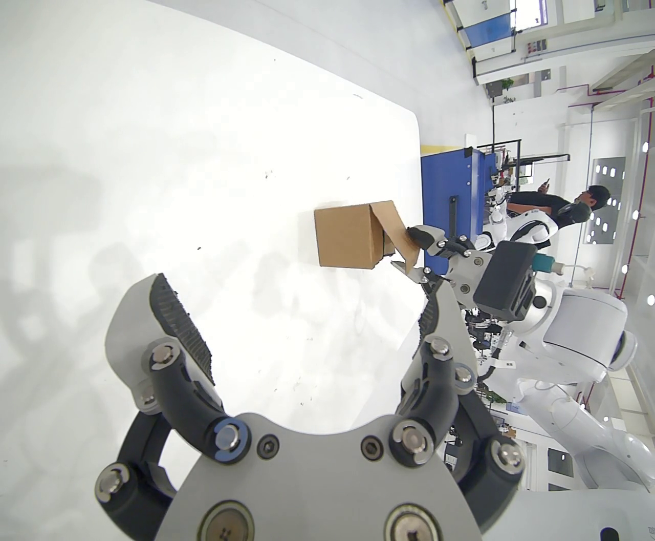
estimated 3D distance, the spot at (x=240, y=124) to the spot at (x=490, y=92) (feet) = 26
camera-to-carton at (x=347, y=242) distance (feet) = 1
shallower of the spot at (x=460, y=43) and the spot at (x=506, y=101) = spot at (x=460, y=43)
